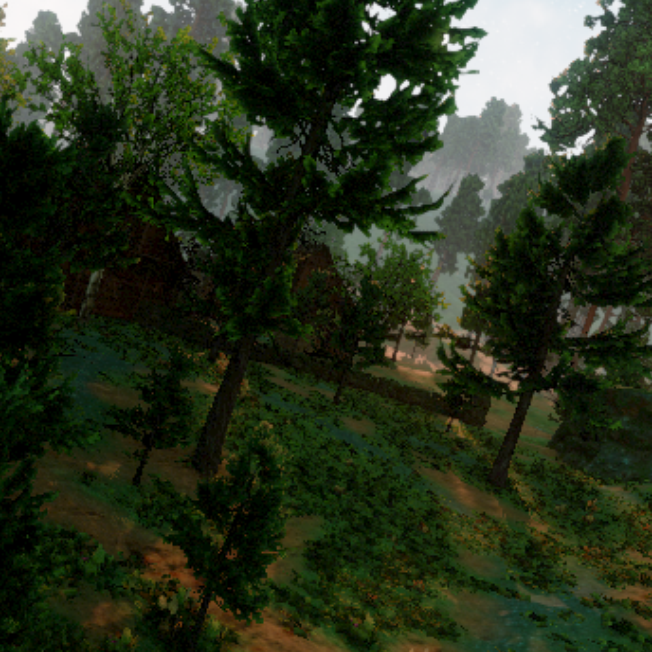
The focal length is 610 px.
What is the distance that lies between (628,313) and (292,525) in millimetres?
56326

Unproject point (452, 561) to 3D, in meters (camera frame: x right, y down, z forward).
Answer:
(3.45, 6.70, 19.05)

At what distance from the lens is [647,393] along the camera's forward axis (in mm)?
34226

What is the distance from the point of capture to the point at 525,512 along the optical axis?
2448cm

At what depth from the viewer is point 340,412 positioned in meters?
28.2

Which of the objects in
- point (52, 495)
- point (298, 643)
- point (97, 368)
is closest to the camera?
point (52, 495)

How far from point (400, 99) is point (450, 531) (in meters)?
13.6

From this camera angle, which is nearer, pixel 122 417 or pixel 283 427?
pixel 122 417

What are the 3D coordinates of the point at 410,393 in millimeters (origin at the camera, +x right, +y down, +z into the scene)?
(4913, 3964, 39226)

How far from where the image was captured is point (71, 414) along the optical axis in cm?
1704

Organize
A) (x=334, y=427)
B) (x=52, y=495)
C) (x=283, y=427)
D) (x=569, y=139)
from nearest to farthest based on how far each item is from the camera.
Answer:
(x=52, y=495), (x=283, y=427), (x=334, y=427), (x=569, y=139)

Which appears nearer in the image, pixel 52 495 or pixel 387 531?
pixel 52 495

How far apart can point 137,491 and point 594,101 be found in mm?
65491

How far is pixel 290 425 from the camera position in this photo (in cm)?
2423

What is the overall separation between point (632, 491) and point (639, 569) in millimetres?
8666

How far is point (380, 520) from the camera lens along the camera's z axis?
19.9 meters

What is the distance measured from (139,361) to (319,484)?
8.68m

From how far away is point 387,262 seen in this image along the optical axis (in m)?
45.4

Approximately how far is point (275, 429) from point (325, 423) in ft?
10.6

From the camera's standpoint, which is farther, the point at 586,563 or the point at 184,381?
the point at 184,381

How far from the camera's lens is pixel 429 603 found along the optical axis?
1594 centimetres

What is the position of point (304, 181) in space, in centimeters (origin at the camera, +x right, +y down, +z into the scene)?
(-60, -368, 1507)

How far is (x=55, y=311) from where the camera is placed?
7705mm
